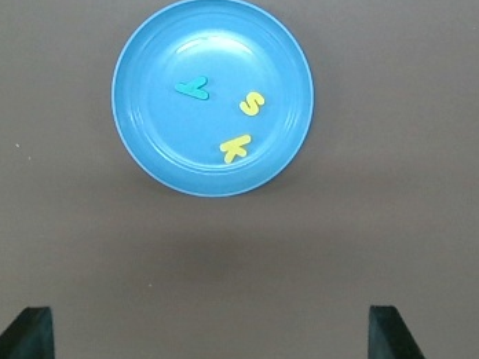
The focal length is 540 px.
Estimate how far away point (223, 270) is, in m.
0.57
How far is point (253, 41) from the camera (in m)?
0.54
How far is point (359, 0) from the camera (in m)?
0.54
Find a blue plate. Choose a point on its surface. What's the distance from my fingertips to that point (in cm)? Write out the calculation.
Where the fingertips would meet: at (213, 317), depth ≈ 16.4 cm
Blue plate: at (212, 81), depth ≈ 54.1 cm
Forward = object depth − fingertip depth = 54.1 − 16.4 = 37.7 cm
Right of the fingertips ≈ -2.4 cm
Down from the fingertips ≈ -9.7 cm
Total distance = √(forward² + right² + down²) = √(37.7² + (-2.4)² + (-9.7)²) = 39.0 cm
